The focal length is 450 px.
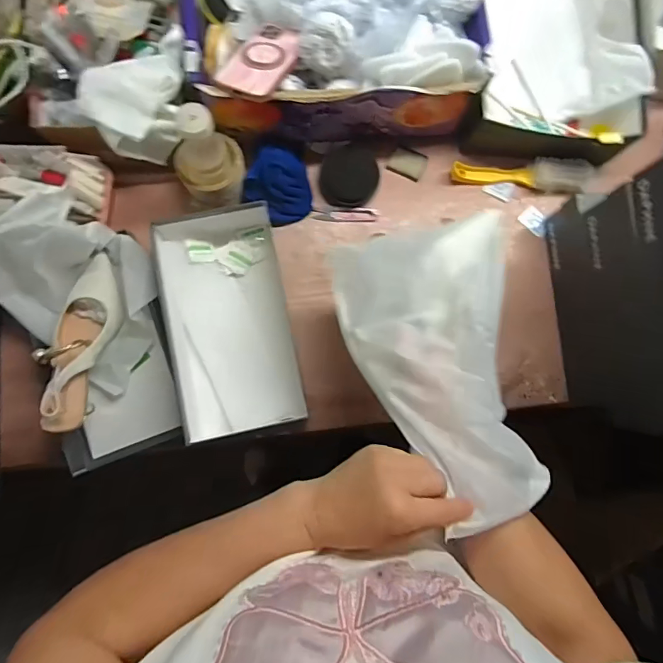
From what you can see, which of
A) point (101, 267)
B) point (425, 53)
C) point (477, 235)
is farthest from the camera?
point (101, 267)

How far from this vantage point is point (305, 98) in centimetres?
55.8

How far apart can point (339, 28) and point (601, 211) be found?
1.355 ft

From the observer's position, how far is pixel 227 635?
26.8cm

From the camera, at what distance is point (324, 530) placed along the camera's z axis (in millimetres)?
356

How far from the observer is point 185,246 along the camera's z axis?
637 millimetres

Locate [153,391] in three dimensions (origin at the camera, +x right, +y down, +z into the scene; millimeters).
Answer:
(-258, 85, 658)

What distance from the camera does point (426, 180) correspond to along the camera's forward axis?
708 millimetres

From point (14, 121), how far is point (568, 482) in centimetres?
123.7

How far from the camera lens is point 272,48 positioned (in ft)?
1.879

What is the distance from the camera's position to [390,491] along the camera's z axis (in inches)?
13.37

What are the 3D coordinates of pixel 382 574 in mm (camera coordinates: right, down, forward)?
(38, 176, 332)

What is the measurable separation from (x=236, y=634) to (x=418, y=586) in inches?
4.66

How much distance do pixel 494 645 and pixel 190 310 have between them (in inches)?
20.99

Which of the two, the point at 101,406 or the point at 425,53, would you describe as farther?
the point at 101,406

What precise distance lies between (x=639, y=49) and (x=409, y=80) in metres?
0.375

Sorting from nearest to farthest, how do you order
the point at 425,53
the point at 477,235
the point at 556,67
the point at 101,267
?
the point at 477,235
the point at 425,53
the point at 101,267
the point at 556,67

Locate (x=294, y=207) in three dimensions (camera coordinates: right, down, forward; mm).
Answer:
(-55, -188, 667)

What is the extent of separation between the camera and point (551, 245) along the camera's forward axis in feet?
2.271

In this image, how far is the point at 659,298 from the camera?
0.484 m

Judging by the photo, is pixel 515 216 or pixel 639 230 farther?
pixel 515 216

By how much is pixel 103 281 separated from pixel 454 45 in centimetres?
56.3
